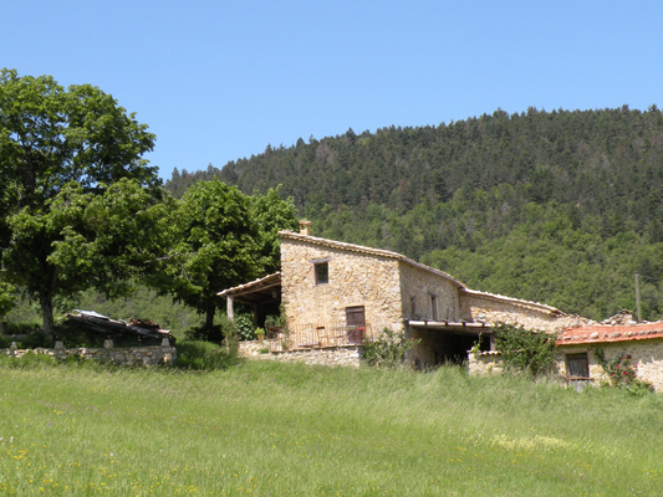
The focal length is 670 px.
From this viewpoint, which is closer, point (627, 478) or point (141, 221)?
point (627, 478)

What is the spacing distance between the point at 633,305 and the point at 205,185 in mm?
45321

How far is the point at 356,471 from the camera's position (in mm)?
10169

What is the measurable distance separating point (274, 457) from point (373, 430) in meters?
5.78

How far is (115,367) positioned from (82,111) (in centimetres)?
1049

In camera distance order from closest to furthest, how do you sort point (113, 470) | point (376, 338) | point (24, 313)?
point (113, 470)
point (376, 338)
point (24, 313)

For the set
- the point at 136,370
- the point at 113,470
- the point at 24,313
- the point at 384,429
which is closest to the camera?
the point at 113,470

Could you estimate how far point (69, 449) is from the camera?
10000mm

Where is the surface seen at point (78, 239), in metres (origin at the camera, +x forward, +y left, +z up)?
(24.15, 9.12, 0.33)

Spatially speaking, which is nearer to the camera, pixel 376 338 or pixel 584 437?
pixel 584 437

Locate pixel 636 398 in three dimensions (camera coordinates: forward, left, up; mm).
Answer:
(23896, -10753, -5300)

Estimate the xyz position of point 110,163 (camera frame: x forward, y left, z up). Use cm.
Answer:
(2812, 926, 356)

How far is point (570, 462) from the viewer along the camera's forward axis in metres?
13.7

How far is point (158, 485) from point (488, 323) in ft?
89.2

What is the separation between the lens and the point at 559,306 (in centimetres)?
6517

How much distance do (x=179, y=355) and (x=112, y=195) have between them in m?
7.31

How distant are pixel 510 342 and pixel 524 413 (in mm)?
8391

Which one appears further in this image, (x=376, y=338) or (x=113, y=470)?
(x=376, y=338)

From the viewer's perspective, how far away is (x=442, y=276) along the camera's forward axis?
35.4 metres

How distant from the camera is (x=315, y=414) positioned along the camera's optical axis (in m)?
17.9

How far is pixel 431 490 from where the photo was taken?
915 cm

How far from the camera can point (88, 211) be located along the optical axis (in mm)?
24737

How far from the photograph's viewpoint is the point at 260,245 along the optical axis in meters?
38.5
